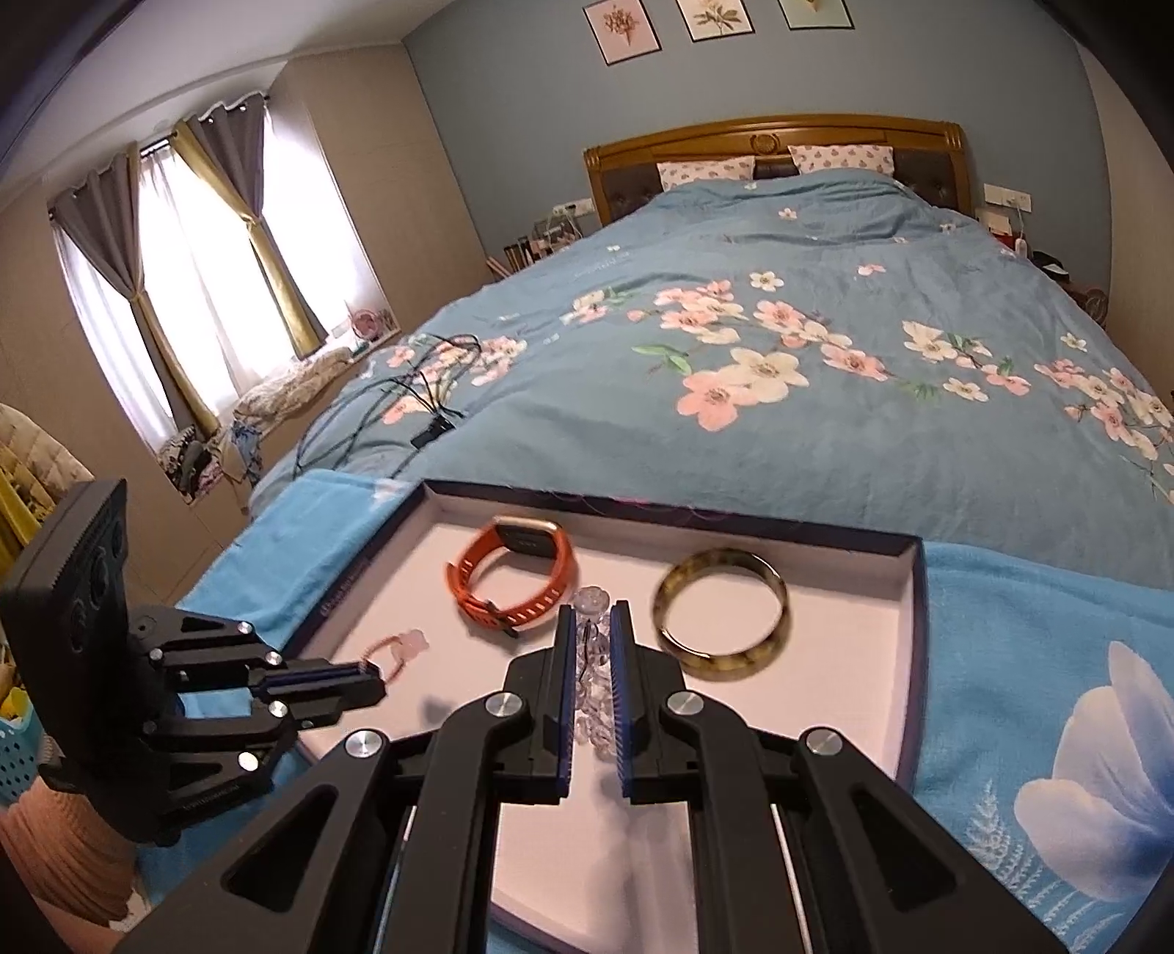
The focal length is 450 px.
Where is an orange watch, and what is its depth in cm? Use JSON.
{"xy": [532, 538], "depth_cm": 23.8}
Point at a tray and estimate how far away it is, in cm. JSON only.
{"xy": [593, 872], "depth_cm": 12.4}
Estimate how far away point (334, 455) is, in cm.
73.3
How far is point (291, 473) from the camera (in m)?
0.797
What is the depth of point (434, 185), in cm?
208.5
